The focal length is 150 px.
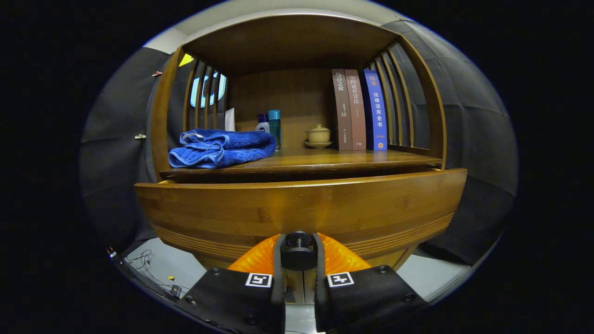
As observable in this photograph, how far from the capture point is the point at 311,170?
0.615ft

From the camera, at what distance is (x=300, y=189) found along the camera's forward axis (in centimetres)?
12.7

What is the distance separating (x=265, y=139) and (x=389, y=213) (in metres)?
0.27

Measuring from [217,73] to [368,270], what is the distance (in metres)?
0.64

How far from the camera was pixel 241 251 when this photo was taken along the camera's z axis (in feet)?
0.47

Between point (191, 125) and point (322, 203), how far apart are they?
0.39 meters

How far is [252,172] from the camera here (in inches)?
7.52

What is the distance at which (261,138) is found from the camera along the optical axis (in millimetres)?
286

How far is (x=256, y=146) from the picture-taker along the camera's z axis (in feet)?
0.94

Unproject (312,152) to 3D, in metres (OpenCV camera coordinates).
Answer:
(0.026, -0.051, 0.330)

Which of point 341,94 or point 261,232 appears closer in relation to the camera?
point 261,232

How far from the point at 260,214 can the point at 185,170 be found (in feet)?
0.57

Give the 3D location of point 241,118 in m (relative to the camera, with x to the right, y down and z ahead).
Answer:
(-0.219, -0.230, 0.494)

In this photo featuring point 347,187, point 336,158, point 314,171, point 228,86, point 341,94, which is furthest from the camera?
point 228,86

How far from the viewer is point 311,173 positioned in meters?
0.19

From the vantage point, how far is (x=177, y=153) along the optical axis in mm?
214

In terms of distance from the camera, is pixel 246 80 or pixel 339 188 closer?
pixel 339 188

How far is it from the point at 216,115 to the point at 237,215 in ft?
1.40

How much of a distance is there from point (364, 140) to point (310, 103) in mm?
257

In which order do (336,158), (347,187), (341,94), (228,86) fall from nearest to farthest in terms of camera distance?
(347,187), (336,158), (341,94), (228,86)

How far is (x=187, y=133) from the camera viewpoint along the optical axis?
0.25 metres

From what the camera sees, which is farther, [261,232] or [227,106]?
[227,106]

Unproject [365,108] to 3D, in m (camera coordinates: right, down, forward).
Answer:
(0.172, -0.196, 0.343)
